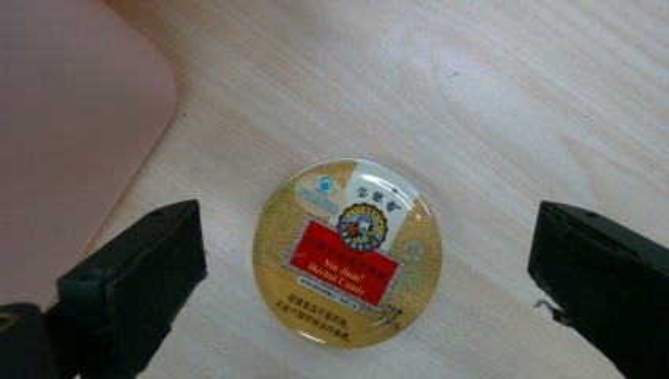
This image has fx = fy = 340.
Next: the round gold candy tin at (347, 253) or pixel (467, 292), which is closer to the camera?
The round gold candy tin at (347, 253).

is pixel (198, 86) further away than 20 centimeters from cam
Nope.

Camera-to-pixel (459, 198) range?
Roughly 15.0 centimeters.

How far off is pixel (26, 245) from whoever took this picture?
Roughly 14.4 centimeters.

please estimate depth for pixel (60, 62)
Roughly 14.0 centimeters.

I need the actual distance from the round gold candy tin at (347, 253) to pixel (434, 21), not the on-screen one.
Roughly 10.5 centimeters.

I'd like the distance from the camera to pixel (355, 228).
Roughly 12.5 centimeters.

